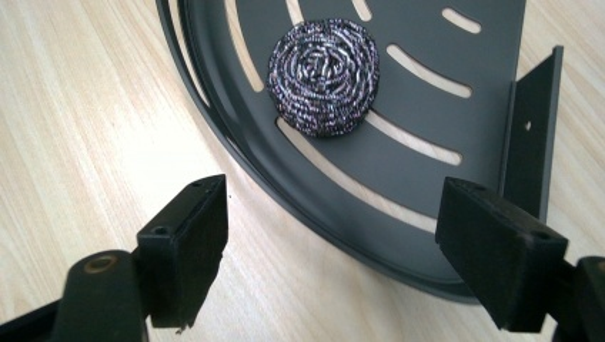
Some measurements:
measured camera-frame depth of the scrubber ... 14.8 centimetres
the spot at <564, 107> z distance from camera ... 17.7 centimetres
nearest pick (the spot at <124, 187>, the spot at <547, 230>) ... the spot at <547, 230>
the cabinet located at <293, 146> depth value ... not in the image
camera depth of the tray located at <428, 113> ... 18.1 centimetres
